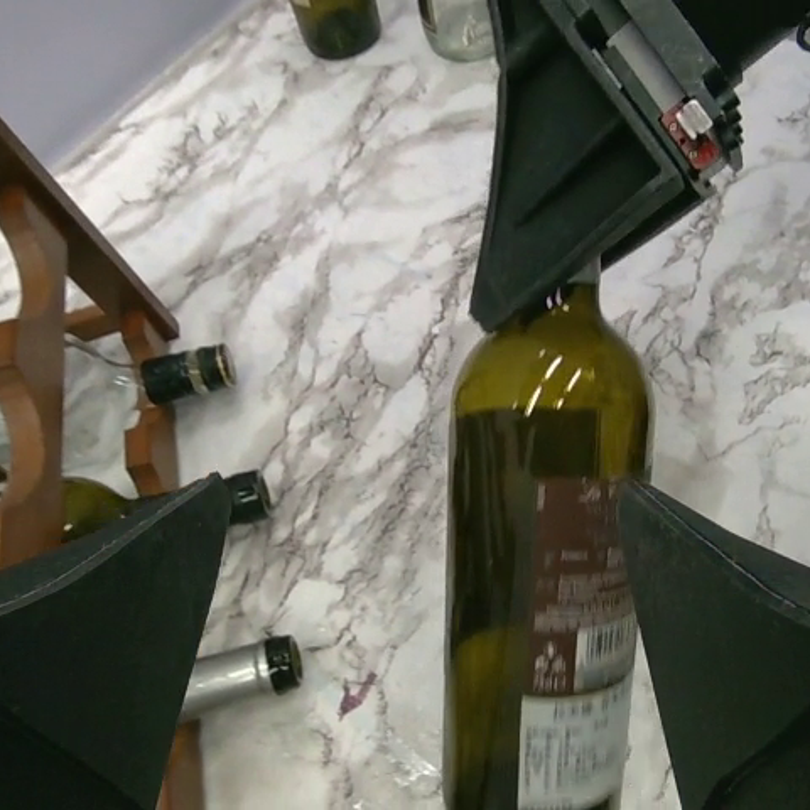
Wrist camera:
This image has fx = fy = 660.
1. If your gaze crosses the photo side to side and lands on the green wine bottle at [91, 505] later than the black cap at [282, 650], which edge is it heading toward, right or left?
Left.
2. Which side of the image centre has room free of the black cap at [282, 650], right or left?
Right.
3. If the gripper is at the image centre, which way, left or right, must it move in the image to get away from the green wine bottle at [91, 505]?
Right.
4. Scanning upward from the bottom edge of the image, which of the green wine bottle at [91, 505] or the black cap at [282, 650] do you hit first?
The black cap.
